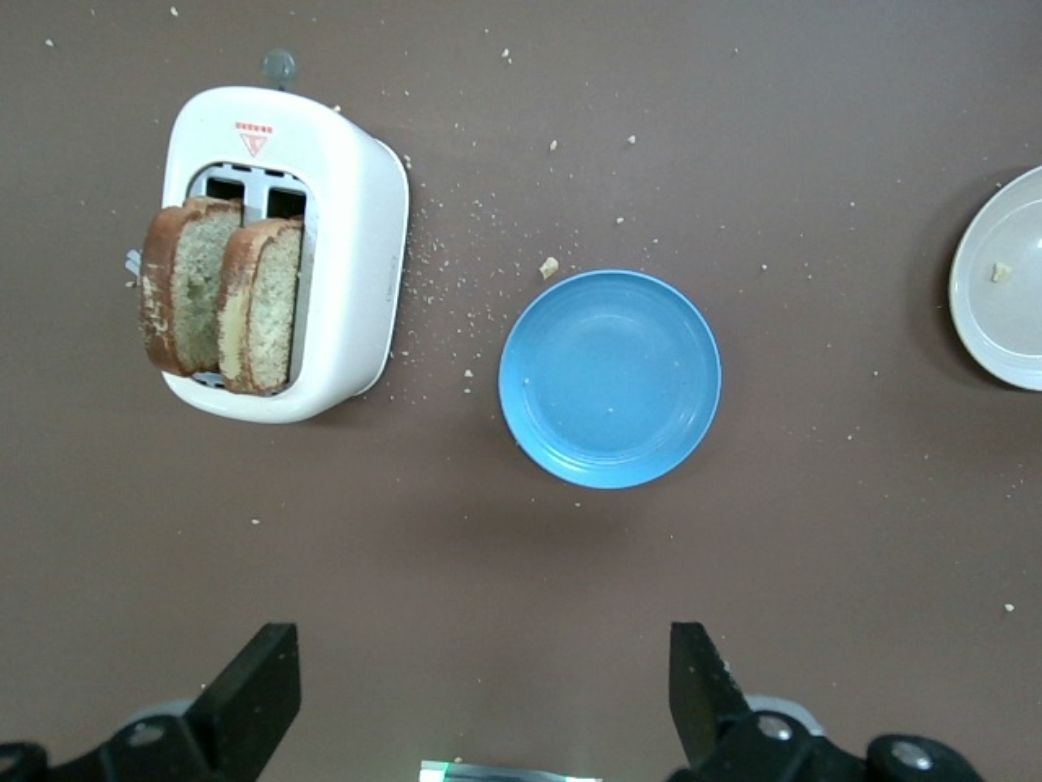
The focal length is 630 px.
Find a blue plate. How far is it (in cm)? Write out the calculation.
Pixel: (609, 378)
Opposite edges: (531, 458), (688, 300)
Size in the image = sqrt((688 - 531)^2 + (458 - 300)^2) = 223 px
Actual size ≈ 19.8 cm
Depth = focal length * actual size / size in the image = 630 * 19.8 / 223 = 55.9 cm
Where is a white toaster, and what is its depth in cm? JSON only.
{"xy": [350, 212], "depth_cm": 41.8}
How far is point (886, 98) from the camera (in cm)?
53.3
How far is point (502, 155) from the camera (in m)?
0.553
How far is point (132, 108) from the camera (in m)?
0.553
